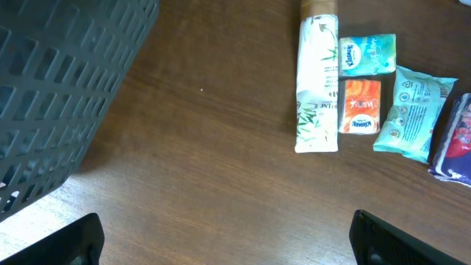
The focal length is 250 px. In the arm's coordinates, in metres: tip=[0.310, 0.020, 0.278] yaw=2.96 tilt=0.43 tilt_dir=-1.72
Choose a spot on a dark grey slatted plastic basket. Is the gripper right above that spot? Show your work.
Dark grey slatted plastic basket: at (61, 43)
Going straight down, the gripper lands at: (231, 153)
Error right in the image ≈ -0.136 m
Error up in the image ≈ 0.104 m
Image right, in the arm's axes = (cos(yaw), sin(yaw)) = (cos(2.96), sin(2.96)) = (-0.984, 0.181)
Image up, in the arm's axes = (-sin(yaw), cos(yaw)) = (-0.181, -0.984)
Move = error right · image right + error up · image up = -0.136 · (-0.984, 0.181) + 0.104 · (-0.181, -0.984) = (0.115, -0.127) m
Target = tip + move = (0.310, 0.020) + (0.115, -0.127) = (0.425, -0.107) m
Distance to move = √(0.115² + (-0.127)²) = 0.171 m
Lined up (within 0.02 m)? 0.171 ≥ 0.02, so no
